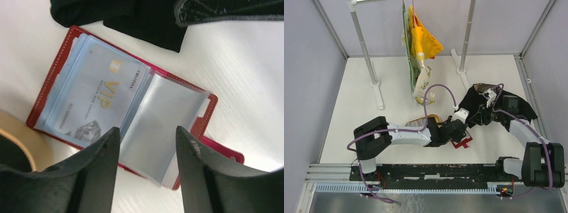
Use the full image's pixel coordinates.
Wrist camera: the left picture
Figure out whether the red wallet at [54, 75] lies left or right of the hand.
Going by the photo, left.
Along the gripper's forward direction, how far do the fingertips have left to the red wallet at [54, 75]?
0.055 m forward.
